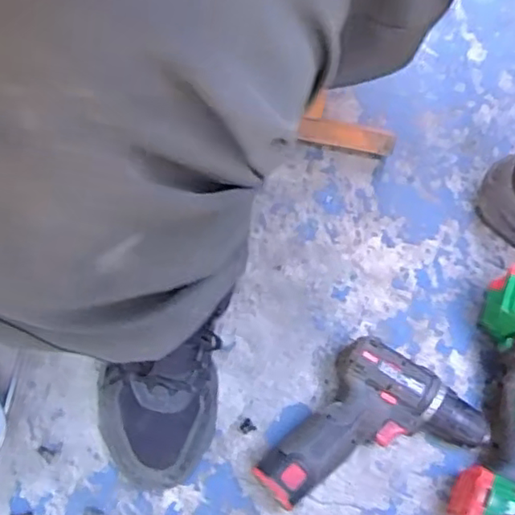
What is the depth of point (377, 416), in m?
0.576
